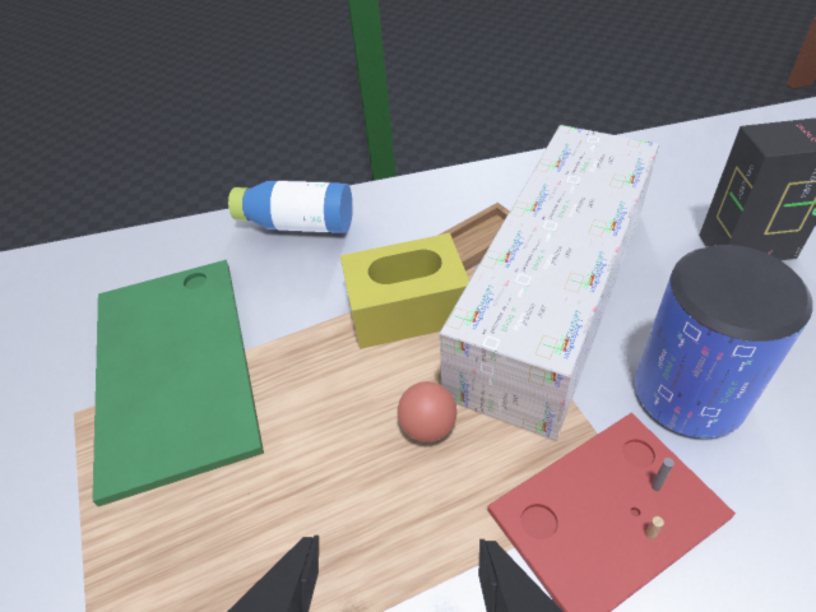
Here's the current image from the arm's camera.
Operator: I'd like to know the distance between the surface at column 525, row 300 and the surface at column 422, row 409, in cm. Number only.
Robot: 9.7
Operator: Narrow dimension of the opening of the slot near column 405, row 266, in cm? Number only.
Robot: 3.0
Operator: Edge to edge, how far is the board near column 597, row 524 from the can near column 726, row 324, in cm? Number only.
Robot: 1.1
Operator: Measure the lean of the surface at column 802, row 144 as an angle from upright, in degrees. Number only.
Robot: 89
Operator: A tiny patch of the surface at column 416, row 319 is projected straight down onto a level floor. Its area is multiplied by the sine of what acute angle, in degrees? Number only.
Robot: 0
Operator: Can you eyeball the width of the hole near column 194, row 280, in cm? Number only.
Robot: 2.0
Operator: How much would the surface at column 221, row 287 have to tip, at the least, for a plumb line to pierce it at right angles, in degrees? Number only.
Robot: 0
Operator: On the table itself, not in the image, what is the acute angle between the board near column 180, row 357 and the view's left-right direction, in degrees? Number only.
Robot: 72
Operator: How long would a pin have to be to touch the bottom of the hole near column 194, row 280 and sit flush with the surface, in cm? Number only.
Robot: 0.5
